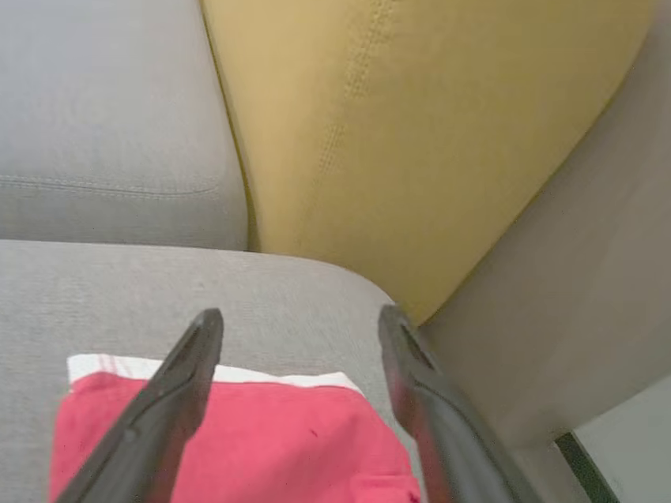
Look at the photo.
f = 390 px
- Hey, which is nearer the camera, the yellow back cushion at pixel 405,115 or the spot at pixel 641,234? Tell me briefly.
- That would be the yellow back cushion.
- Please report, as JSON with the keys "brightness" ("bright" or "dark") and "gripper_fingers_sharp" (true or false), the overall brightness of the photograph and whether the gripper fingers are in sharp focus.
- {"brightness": "bright", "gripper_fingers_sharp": false}
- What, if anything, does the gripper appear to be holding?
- Nothing evident; its fingers are apart.
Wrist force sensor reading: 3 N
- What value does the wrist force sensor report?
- The wrist force sensor reports 3 N.
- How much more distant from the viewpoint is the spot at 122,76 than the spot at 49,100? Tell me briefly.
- By about 10.5 cm.
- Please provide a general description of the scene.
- The photograph shows a grey upholstered seat with a grey cushion and a large yellow padded section behind it. A red piece of fabric with a white edge lies on the seat, and two dark gripper fingers extend into view from the bottom of the photograph.
